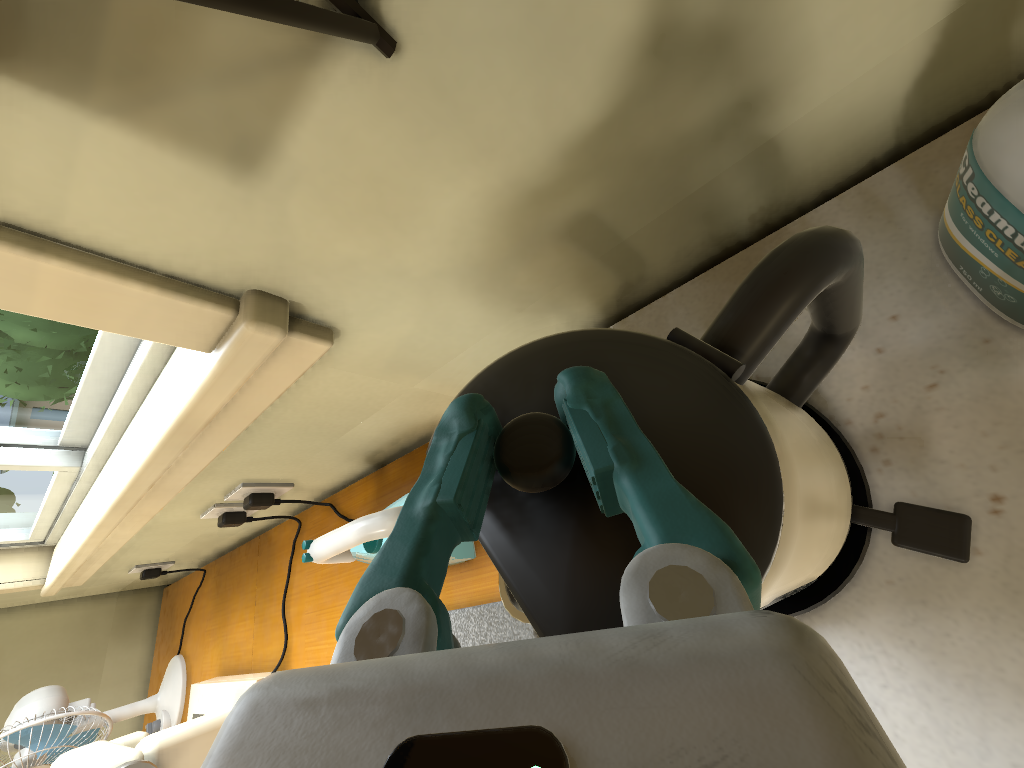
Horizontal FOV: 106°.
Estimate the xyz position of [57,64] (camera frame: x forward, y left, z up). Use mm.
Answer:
(157, 185, 130)

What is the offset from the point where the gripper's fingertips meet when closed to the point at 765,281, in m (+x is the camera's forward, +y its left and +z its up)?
(0.019, -0.088, 0.046)

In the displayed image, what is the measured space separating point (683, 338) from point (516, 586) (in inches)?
4.11

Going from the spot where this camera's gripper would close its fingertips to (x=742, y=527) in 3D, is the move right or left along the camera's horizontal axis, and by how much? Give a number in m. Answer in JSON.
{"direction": "right", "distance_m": 0.056}

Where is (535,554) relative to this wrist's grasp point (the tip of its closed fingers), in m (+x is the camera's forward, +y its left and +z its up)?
(-0.011, -0.001, -0.041)

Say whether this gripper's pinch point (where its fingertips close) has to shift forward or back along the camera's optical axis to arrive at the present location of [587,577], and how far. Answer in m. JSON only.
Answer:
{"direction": "back", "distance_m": 0.019}

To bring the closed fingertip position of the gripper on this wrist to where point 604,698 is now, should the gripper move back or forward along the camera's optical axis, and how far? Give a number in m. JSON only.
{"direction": "back", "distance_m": 0.085}

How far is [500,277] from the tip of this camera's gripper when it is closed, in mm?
230

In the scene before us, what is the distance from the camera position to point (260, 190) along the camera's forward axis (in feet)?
0.723

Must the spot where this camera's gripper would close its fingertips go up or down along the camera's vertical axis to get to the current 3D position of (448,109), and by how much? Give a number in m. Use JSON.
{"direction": "up", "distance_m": 0.153}

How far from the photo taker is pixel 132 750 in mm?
601

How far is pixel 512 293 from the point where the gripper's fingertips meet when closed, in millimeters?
247

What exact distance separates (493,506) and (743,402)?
8.7 cm

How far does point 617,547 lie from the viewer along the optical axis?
10.5 centimetres

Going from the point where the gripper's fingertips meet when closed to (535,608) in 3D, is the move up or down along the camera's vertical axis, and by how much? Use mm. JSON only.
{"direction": "down", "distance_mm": 53}

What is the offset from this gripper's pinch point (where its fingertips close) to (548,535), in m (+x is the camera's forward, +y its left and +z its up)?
(-0.010, -0.005, -0.036)

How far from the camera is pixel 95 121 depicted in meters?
0.177

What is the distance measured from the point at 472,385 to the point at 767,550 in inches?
4.36

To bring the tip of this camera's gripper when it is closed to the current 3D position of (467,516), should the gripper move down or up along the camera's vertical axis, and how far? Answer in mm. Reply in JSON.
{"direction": "down", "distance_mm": 23}

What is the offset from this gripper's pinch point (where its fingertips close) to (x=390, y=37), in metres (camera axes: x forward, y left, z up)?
(0.046, 0.059, 0.160)
